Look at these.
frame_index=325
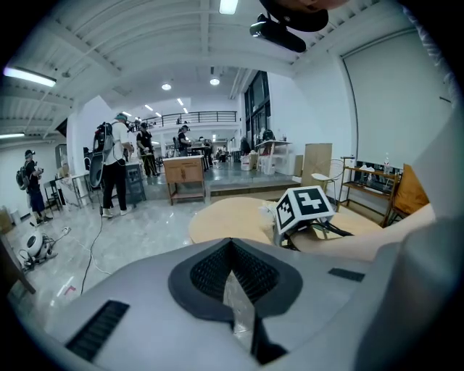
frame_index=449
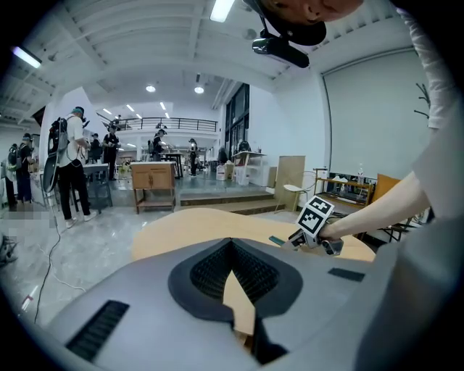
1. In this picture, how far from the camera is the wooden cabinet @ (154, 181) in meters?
1.3 m.
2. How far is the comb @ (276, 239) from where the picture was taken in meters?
0.4 m.
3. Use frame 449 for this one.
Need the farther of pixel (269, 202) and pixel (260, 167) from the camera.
Pixel (260, 167).
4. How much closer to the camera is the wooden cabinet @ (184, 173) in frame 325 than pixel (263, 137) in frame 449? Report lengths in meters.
1.1 m.
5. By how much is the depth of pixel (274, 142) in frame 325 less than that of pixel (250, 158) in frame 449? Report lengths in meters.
1.2 m.
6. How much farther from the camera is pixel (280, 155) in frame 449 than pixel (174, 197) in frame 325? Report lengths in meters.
0.5 m.
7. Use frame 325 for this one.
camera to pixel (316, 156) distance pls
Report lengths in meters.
1.7 m.
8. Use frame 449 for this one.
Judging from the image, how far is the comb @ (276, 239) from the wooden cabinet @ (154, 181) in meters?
1.6 m.
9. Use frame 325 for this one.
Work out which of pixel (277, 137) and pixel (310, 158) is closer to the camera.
Pixel (310, 158).
